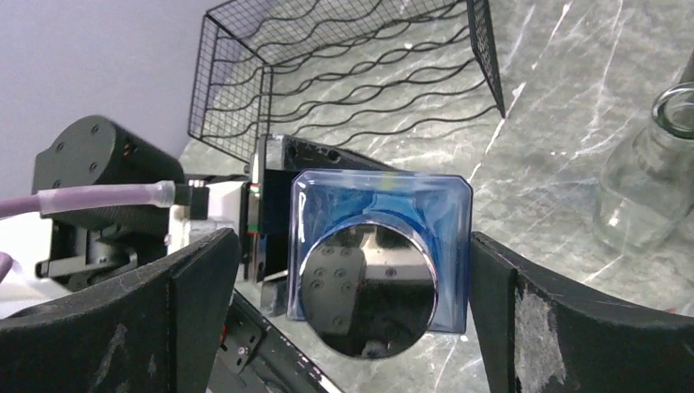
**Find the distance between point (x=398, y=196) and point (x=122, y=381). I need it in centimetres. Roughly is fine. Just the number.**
9

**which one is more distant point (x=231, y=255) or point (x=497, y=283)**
point (x=231, y=255)

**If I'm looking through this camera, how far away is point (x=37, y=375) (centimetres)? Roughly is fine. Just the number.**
6

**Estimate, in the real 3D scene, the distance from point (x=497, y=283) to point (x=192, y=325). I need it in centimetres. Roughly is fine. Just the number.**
8

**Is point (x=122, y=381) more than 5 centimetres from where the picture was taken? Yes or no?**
Yes

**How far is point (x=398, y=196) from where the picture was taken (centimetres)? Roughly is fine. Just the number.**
13

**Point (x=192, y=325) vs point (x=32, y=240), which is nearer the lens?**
point (x=192, y=325)

